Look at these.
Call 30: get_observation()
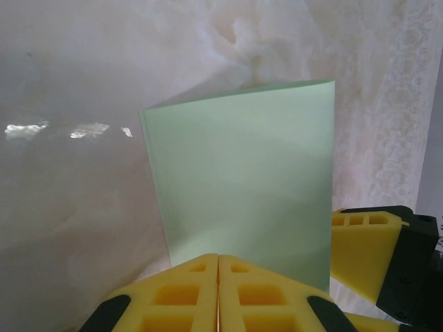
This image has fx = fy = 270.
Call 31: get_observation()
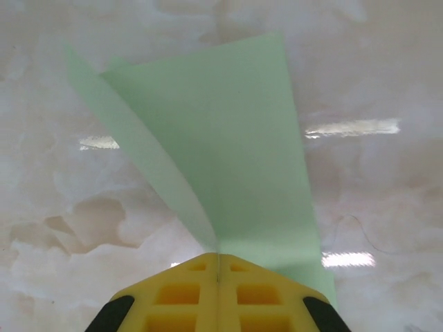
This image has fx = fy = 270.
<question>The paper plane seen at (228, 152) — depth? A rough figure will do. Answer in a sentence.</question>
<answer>The distance between the lens and the paper plane seen at (228, 152) is 5 inches.</answer>
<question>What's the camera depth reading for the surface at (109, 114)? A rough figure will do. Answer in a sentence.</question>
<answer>The distance between the lens and the surface at (109, 114) is 5 inches.</answer>
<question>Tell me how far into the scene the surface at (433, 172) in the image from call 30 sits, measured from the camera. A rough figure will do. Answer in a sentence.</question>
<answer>From the lens, the surface at (433, 172) in the image from call 30 is about 21 inches away.</answer>
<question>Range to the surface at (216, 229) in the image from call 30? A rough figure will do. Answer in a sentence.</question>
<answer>The surface at (216, 229) in the image from call 30 has a depth from the camera of 4 inches.</answer>
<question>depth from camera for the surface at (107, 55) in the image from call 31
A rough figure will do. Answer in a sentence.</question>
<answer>The surface at (107, 55) in the image from call 31 is at a depth of 4 inches.</answer>
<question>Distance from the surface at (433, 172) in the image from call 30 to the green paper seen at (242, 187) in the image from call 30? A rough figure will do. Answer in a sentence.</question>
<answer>The distance separating the green paper seen at (242, 187) in the image from call 30 and the surface at (433, 172) in the image from call 30 is roughly 23 inches.</answer>
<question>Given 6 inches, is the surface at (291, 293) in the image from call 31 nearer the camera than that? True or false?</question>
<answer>true</answer>
